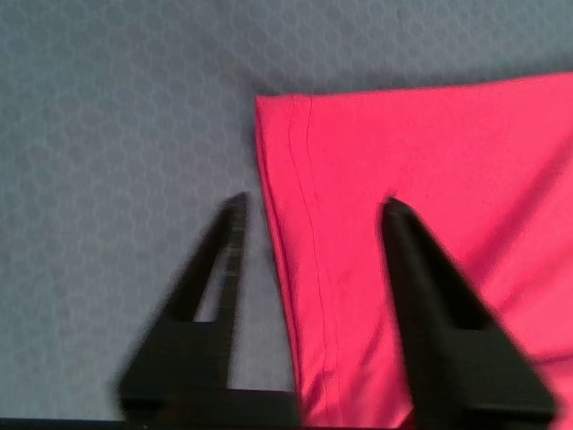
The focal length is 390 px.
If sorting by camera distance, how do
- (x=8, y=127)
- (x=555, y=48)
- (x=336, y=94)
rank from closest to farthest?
(x=8, y=127)
(x=336, y=94)
(x=555, y=48)

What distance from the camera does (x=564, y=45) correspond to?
197 millimetres

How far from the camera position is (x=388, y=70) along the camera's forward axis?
171mm

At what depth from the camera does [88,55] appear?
141 millimetres

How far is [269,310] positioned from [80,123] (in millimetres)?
112

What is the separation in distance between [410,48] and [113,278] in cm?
16.1

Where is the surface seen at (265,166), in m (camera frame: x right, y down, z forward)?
(-0.009, -0.021, 0.165)

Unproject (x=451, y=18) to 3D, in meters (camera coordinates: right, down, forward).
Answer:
(0.074, -0.088, 0.174)

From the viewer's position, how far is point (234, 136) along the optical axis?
0.529ft

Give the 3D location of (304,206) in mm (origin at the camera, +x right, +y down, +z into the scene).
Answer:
(8, -4, 175)

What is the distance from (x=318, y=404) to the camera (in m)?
0.199

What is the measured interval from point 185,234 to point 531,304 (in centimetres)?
19.7

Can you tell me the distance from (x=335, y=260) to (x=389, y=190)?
0.042m

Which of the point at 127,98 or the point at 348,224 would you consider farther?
the point at 348,224

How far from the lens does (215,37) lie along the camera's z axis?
150 millimetres

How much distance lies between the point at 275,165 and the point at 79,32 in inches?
3.43

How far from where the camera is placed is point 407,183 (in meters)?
0.188

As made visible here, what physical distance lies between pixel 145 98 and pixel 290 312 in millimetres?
112

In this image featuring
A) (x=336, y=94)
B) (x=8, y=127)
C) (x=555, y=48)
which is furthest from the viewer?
(x=555, y=48)

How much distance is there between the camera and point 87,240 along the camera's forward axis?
0.504ft

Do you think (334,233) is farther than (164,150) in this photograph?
Yes

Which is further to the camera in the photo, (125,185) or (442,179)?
(442,179)

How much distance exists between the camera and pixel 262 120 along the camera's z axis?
6.33 inches
